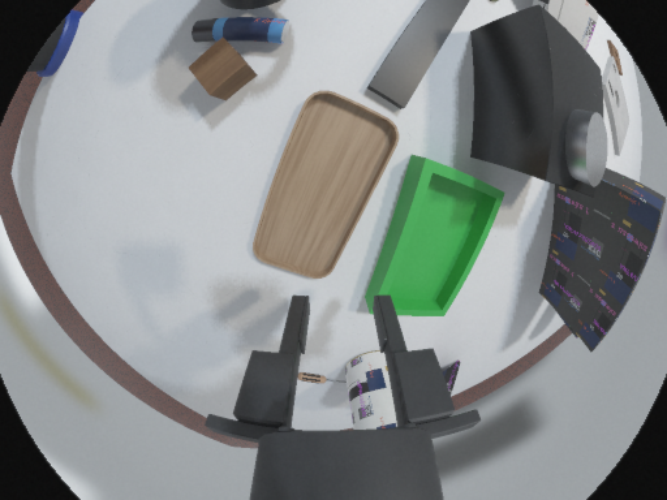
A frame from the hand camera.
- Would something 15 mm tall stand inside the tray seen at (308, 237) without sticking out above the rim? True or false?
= False
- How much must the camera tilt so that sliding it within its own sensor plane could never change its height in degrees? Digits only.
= 29
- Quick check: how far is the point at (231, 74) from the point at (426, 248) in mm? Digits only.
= 190
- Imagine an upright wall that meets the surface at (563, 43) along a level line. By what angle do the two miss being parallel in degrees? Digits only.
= 90
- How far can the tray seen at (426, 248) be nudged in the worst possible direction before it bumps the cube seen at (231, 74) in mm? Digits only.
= 123
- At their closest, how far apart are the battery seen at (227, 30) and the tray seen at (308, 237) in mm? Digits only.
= 44
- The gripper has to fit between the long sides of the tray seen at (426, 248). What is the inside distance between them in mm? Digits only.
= 68
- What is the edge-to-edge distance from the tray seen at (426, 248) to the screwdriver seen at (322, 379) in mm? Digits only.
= 149
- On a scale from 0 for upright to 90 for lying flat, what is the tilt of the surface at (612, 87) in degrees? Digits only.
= 86
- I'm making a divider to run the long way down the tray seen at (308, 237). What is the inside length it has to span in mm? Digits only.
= 130
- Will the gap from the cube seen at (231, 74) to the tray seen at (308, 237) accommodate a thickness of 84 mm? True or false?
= False
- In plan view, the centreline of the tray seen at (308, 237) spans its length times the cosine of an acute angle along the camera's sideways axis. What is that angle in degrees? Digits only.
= 66
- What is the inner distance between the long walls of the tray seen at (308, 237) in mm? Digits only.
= 63
